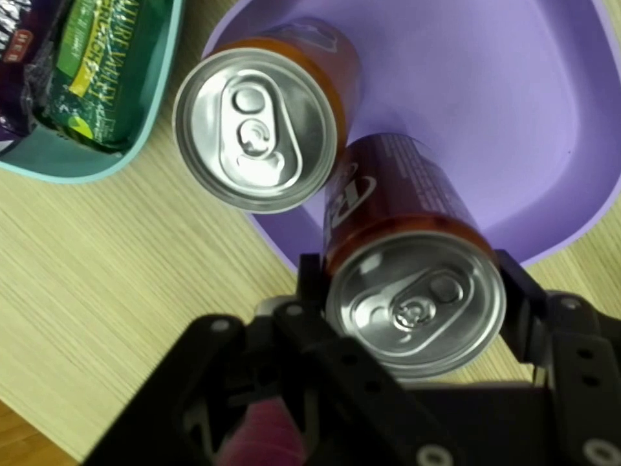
Question: In this image, which is closer: pixel column 466, row 144 or pixel column 112, row 191?
Answer: pixel column 466, row 144

Question: how far away is pixel column 387, row 272 from the camera in this shot
(in centimeters) Just the number.
Answer: 14.1

Question: Find the depth of pixel column 371, row 118. (in centimeters) Just the number.
Answer: 24.8

Question: In this photo, does pixel column 217, row 103 lie less than 10 cm from the point the shot was taken from? True or false?
Answer: false

Question: Calculate the distance from pixel column 56, row 144 to pixel column 466, row 144. (in centimeters) Just the number.
Answer: 23.0

Question: At what distance from the camera does pixel column 180, row 93 appear (centimeters)? Just the number.
Answer: 14.7

Question: How far does pixel column 56, row 144 lie from the point of view of this shot (centimeters)? Just the number.
Answer: 27.3

